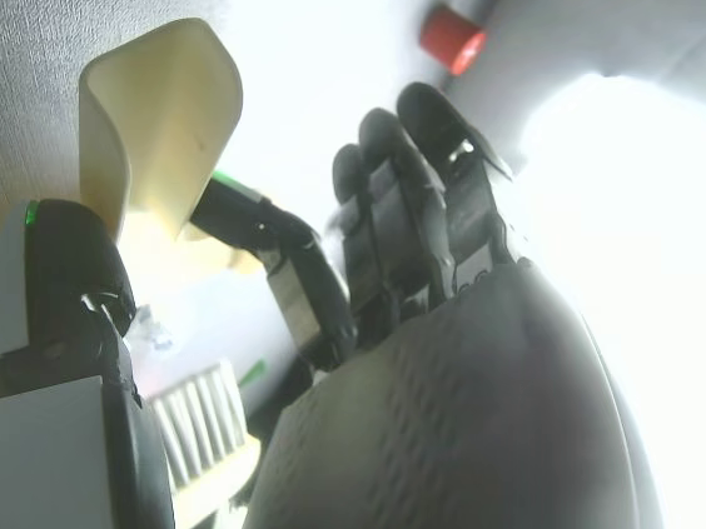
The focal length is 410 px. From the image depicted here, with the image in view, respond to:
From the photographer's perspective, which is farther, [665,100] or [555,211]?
[555,211]

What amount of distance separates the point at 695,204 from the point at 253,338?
1.404ft

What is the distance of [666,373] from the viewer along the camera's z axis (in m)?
0.40

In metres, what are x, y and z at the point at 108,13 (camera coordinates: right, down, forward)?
(-0.070, -0.072, 0.120)

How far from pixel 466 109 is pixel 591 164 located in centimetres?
11.1

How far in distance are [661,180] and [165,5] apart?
12.56 inches

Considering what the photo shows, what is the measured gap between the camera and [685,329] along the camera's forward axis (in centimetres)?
35.4

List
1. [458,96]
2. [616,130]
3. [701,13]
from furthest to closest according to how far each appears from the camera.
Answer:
[458,96] > [616,130] > [701,13]

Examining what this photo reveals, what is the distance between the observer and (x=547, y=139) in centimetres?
32.5

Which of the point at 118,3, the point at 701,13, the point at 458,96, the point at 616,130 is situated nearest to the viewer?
the point at 118,3

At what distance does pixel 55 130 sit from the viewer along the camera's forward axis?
0.438 ft

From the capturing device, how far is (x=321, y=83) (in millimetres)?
223

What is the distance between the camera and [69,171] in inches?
5.84

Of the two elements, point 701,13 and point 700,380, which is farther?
point 700,380

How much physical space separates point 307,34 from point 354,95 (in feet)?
0.24

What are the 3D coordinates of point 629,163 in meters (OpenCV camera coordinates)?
(0.201, -0.074, 0.293)

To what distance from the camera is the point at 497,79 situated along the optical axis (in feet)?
1.06

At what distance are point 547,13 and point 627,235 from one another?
18.4 centimetres

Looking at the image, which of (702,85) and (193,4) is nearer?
(193,4)

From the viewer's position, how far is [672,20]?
232mm

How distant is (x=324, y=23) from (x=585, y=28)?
18.5 cm

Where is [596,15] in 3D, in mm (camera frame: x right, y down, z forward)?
(155, -159, 258)

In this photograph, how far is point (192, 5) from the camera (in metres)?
0.14
